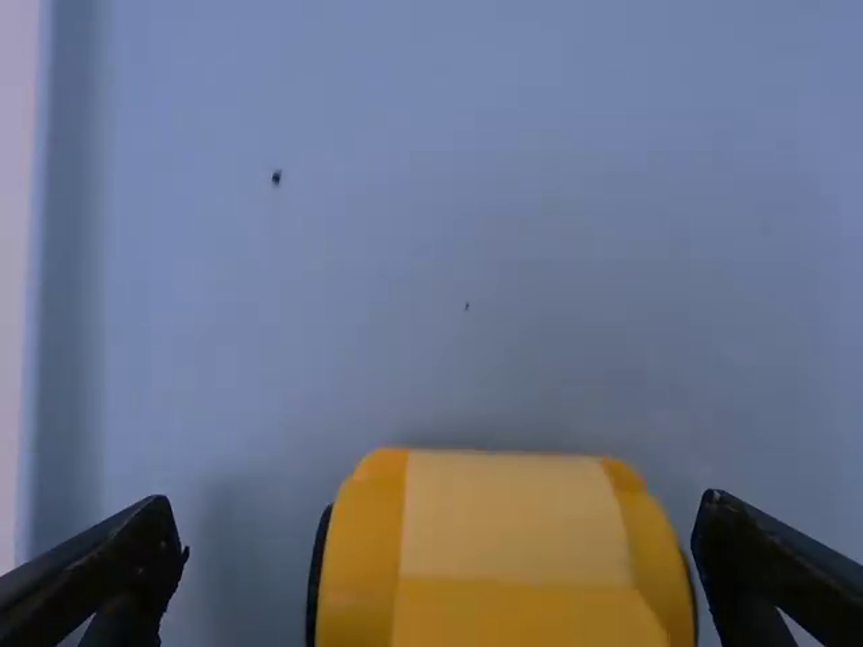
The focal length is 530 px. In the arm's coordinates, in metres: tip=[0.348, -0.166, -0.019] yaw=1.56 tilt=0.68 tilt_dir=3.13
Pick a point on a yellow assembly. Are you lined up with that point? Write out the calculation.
Yellow assembly: at (453, 549)
Spot straight below the gripper: (437, 523)
Offset right in the picture ≈ 0.002 m
Offset up in the picture ≈ -0.002 m
Picture right, in the arm's axes = (cos(yaw), sin(yaw)) = (cos(1.56), sin(1.56)) = (0.011, 1.000)
Picture up, in the arm's axes = (-sin(yaw), cos(yaw)) = (-1.000, 0.011)
Move = offset right * picture right + offset up * picture up = 0.002 * (0.011, 1.000) + (-0.002) * (-1.000, 0.011) = (0.002, 0.002) m
New position = tip + move = (0.348, -0.166) + (0.002, 0.002) = (0.350, -0.164) m
Length of the move = sqrt(0.002^2 + 0.002^2) = 0.003 m
Lined up (within 0.02 m)? 0.003 < 0.02, so yes
